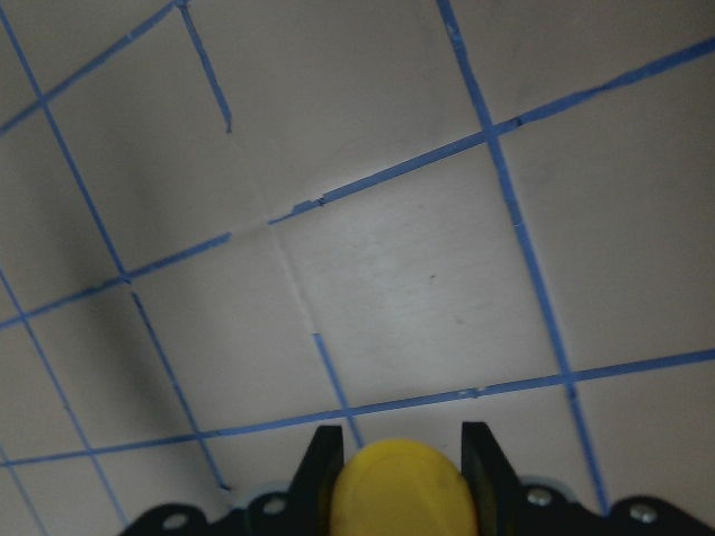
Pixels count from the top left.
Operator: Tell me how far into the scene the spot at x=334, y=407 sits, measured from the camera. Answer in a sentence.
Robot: The spot at x=334, y=407 lies at roughly 24.2 inches from the camera.
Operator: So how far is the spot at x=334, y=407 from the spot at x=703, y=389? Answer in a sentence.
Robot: In the real scene, the spot at x=334, y=407 and the spot at x=703, y=389 are separated by 14.6 inches, point to point.
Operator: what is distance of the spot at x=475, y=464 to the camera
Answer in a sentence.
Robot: The distance from the camera to the spot at x=475, y=464 is 5.5 inches.
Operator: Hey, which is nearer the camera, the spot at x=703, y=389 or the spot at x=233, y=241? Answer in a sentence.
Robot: Of the spot at x=703, y=389 and the spot at x=233, y=241, the shallower in depth is the spot at x=703, y=389.
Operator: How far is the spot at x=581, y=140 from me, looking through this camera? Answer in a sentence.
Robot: The camera is separated from the spot at x=581, y=140 by 16.8 inches.
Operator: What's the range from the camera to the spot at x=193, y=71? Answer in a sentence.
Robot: The distance from the camera to the spot at x=193, y=71 is 21.5 inches.
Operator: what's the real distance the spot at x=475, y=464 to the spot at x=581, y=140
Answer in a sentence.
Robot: The real-world distance between the spot at x=475, y=464 and the spot at x=581, y=140 is approximately 14.2 inches.
